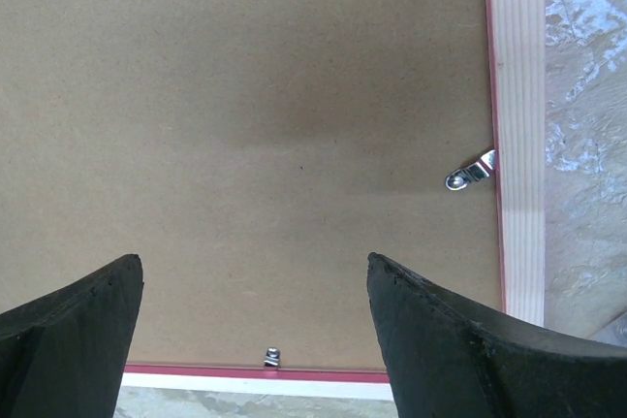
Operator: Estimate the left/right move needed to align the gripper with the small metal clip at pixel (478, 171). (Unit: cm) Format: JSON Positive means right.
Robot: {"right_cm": 9.1}
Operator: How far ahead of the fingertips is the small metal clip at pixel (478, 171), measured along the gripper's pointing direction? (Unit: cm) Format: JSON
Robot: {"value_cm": 3.9}
